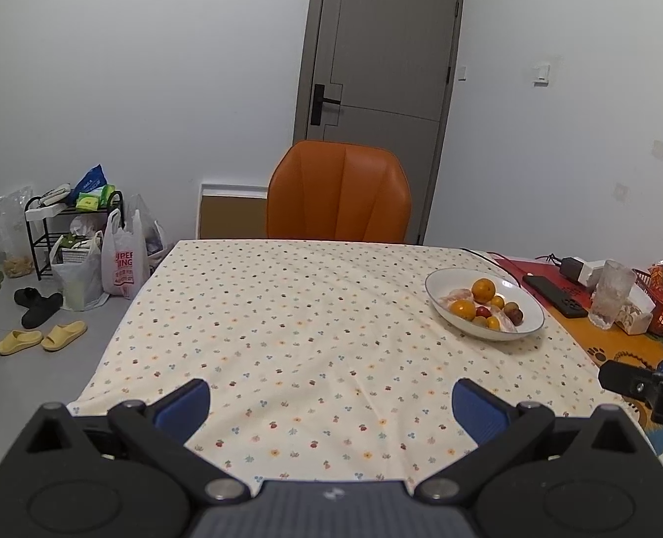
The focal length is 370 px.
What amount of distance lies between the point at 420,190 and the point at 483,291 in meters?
1.757

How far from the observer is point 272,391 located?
0.375m

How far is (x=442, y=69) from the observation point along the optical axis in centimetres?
189.9

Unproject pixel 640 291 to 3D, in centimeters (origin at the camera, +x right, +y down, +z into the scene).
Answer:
(67.6, 3.5, 59.1)

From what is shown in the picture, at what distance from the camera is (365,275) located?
0.658m

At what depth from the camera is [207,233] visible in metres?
1.992

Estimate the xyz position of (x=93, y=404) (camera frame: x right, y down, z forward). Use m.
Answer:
(-0.249, 0.136, 0.303)

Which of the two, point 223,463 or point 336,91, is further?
point 336,91

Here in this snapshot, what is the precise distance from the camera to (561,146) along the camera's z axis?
3.704 feet

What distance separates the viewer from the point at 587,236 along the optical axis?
102.2 cm

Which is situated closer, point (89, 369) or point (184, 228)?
point (89, 369)

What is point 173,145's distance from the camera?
6.135 feet

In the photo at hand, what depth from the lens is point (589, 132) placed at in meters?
0.973

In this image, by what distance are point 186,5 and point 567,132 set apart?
1963mm

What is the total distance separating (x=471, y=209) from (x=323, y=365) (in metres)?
1.619

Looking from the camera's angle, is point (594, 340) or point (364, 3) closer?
point (594, 340)

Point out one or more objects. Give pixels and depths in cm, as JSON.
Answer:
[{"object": "white bowl", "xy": [529, 310], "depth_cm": 55.5}, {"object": "rack", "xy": [65, 226], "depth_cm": 179.4}]

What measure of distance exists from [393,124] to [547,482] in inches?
86.12
